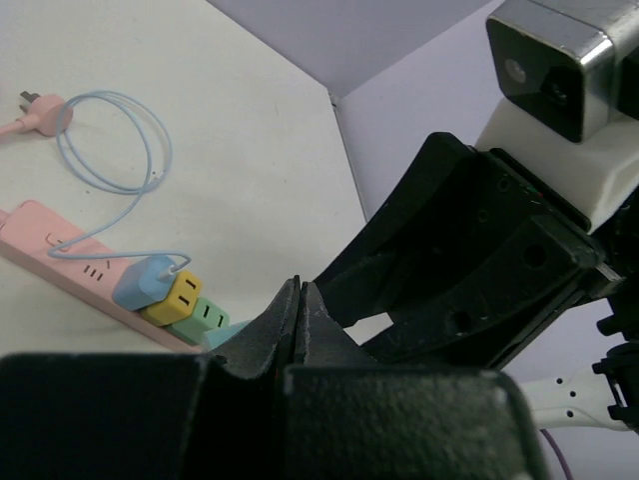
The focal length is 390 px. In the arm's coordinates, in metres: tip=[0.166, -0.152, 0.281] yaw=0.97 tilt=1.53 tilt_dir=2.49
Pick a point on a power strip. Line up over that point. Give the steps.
Power strip: pixel (34, 229)
Spot straight below the gripper: (14, 394)
Gap right in the picture ≈ -0.044 m (measured parallel to the ground, though from here the point appears right of the landing spot)
Gap up in the picture ≈ 0.113 m
Picture right, in the arm's axes = (cos(yaw), sin(yaw)) = (cos(0.97), sin(0.97)) = (0.565, 0.825)
Picture up, in the arm's axes = (-sin(yaw), cos(yaw)) = (-0.825, 0.565)
Move = gap right × picture right + gap up × picture up = -0.044 × (0.565, 0.825) + 0.113 × (-0.825, 0.565) = (-0.118, 0.028) m
Goal = tip + move = (0.166, -0.152) + (-0.118, 0.028) = (0.048, -0.124) m
Length of the move = √((-0.118)² + 0.028²) = 0.121 m
Lined up already (within 0.02 m)? 0.121 ≥ 0.02, so no
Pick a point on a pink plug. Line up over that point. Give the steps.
Pink plug: pixel (43, 112)
Spot straight below the gripper: (14, 394)
Gap right in the picture ≈ -0.082 m (measured parallel to the ground, though from here the point appears right of the landing spot)
Gap up in the picture ≈ 0.220 m
Picture right, in the arm's axes = (cos(yaw), sin(yaw)) = (cos(0.97), sin(0.97)) = (0.565, 0.825)
Picture up, in the arm's axes = (-sin(yaw), cos(yaw)) = (-0.825, 0.565)
Move = gap right × picture right + gap up × picture up = -0.082 × (0.565, 0.825) + 0.220 × (-0.825, 0.565) = (-0.228, 0.057) m
Goal = tip + move = (0.166, -0.152) + (-0.228, 0.057) = (-0.062, -0.095) m
Length of the move = √((-0.228)² + 0.057²) = 0.235 m
Lined up already (within 0.02 m)? 0.235 ≥ 0.02, so no
